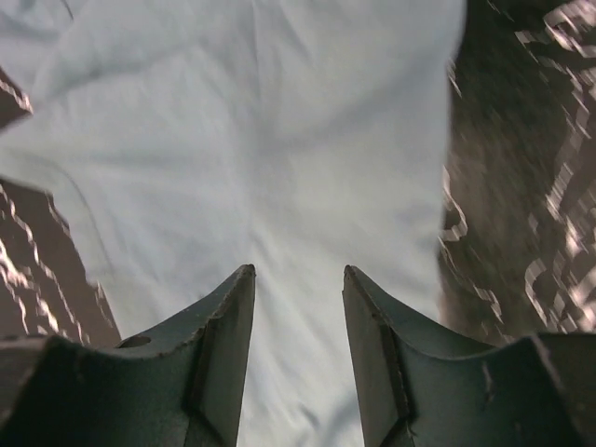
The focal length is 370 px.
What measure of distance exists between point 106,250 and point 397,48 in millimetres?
247

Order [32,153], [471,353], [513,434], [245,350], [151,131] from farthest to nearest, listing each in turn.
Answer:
[32,153] > [151,131] > [245,350] > [471,353] > [513,434]

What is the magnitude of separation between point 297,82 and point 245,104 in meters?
0.035

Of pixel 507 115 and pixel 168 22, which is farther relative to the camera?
pixel 168 22

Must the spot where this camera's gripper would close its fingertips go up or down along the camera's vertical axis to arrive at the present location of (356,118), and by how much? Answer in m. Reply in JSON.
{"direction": "up", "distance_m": 0.082}

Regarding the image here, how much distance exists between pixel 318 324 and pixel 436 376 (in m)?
0.212

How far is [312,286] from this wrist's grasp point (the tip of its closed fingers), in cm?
10.0

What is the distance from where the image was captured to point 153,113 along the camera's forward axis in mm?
234

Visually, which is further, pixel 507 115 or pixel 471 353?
pixel 507 115

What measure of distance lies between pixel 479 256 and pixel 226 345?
0.181m

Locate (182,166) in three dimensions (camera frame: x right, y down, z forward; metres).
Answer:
(-0.080, -0.041, 0.242)

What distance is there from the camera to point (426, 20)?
0.611 ft

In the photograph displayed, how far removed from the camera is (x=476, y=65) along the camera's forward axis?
0.188 m

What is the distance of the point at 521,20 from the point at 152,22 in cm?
20.2

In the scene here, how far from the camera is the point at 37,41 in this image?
0.768ft

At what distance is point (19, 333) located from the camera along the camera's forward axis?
33.6 cm

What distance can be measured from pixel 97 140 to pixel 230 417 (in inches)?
8.75

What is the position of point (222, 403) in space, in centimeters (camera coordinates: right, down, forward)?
(-2.0, 4.4, 9.1)

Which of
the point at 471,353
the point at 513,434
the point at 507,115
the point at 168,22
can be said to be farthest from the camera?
the point at 168,22

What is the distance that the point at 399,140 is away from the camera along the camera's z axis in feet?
0.685

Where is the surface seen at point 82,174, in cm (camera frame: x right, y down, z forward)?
(-15.9, -3.8, 26.1)

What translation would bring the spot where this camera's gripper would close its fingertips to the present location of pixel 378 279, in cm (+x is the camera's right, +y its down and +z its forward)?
(5.2, 1.5, 9.1)

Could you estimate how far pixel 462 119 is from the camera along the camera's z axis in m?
0.198

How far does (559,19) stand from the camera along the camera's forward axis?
0.573 ft

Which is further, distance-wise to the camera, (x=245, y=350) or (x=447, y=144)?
(x=447, y=144)

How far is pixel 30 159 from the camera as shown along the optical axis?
0.266 m

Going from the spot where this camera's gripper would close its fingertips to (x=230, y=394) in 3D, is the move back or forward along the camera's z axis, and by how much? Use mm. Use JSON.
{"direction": "back", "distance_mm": 48}
